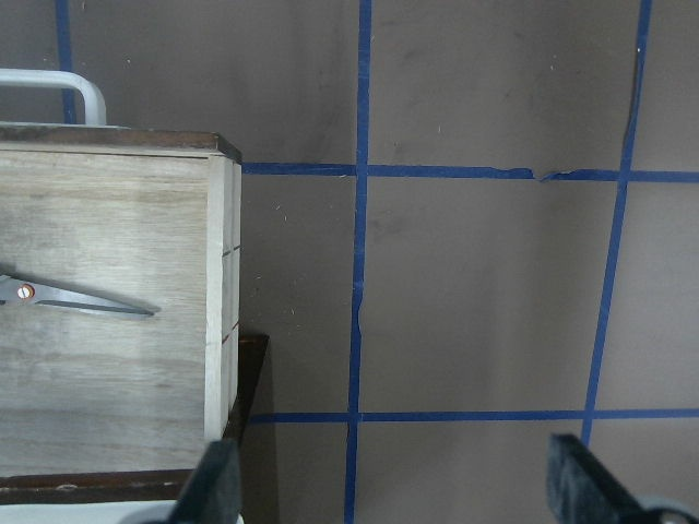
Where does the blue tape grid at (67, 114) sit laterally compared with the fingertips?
left 25.0 cm
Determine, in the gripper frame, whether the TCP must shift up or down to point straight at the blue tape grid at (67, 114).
up
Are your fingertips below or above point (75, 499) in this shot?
above
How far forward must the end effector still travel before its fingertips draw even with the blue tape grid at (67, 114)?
about 27.4 cm
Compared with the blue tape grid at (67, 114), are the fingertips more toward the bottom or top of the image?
bottom
